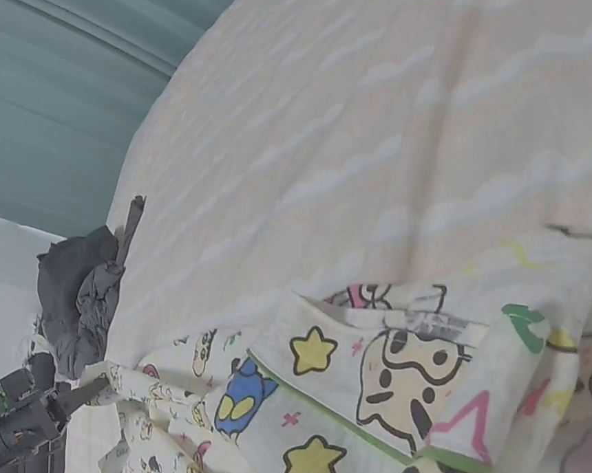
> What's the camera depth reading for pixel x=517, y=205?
The scene depth at pixel x=517, y=205 is 0.140 m.
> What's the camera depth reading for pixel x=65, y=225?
The scene depth at pixel x=65, y=225 is 2.389 m.
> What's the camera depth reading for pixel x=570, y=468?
The scene depth at pixel x=570, y=468 is 0.081 m.
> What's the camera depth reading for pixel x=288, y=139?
The scene depth at pixel x=288, y=139 is 0.345 m.
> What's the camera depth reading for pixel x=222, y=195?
The scene depth at pixel x=222, y=195 is 0.423 m.
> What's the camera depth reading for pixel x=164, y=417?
The scene depth at pixel x=164, y=417 is 0.324 m.
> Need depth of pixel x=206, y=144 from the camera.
Pixel x=206, y=144 lies at roughly 0.573 m from the camera.
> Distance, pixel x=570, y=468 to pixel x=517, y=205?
Between pixel x=570, y=468 and pixel x=517, y=205, the distance is 0.111 m.
